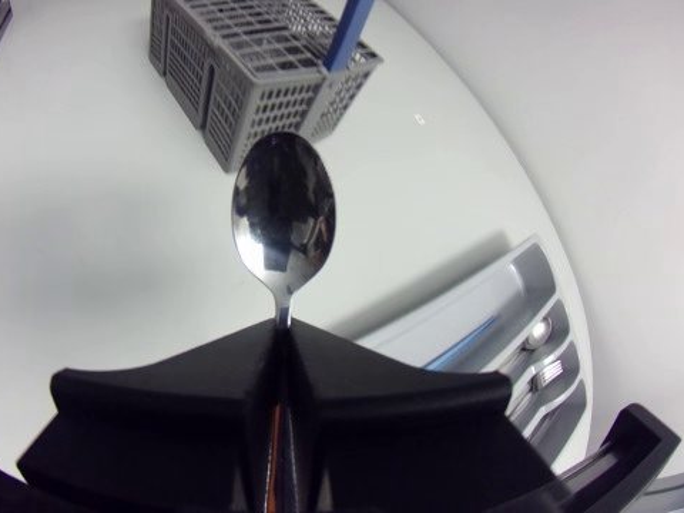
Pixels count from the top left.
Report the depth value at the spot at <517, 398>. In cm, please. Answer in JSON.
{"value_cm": 35.0}
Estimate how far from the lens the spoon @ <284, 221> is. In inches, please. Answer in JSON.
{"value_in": 4.1}
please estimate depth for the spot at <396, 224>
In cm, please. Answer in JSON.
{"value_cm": 35.4}
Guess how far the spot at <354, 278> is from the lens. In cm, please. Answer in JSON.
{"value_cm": 30.4}
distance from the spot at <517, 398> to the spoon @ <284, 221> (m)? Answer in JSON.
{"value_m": 0.404}
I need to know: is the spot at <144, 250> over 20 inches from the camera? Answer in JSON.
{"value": false}
